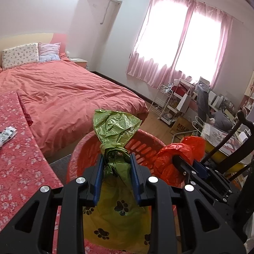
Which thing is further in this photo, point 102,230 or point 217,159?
point 217,159

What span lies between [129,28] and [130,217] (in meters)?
3.08

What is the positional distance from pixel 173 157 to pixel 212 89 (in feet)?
7.09

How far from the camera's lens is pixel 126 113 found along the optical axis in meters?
0.17

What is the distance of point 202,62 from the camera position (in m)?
1.60

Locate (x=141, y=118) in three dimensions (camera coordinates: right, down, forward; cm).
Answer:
(16.8, -10.1, 136.7)

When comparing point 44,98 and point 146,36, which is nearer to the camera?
point 44,98

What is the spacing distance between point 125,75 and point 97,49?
108.0cm

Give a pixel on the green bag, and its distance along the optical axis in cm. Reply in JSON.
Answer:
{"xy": [115, 129], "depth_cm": 14.5}

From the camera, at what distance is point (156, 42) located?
1917 mm

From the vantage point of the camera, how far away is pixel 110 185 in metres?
0.10

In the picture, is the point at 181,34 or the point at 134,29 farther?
the point at 134,29

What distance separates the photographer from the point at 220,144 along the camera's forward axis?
0.65 m

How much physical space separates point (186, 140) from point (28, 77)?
1531mm

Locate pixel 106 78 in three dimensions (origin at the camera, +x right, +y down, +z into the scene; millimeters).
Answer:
(-491, -1232, 2882)

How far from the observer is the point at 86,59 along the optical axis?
99.18 inches

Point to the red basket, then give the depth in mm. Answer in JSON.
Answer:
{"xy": [86, 148], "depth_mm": 264}

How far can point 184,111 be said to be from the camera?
1679 mm

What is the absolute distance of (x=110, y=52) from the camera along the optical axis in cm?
256.3
